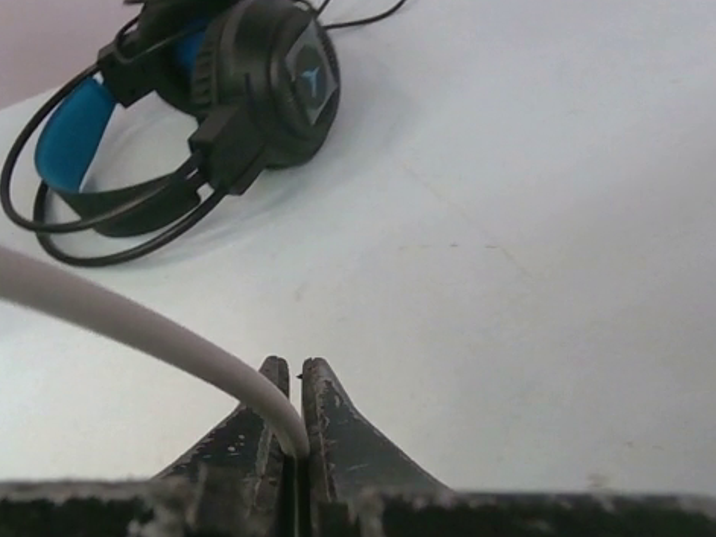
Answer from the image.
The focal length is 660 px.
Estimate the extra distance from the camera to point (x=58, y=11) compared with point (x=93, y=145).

approximately 5.3 inches

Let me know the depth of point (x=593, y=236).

approximately 13.8 inches

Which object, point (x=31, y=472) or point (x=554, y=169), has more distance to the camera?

point (x=554, y=169)

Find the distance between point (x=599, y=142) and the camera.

approximately 15.8 inches

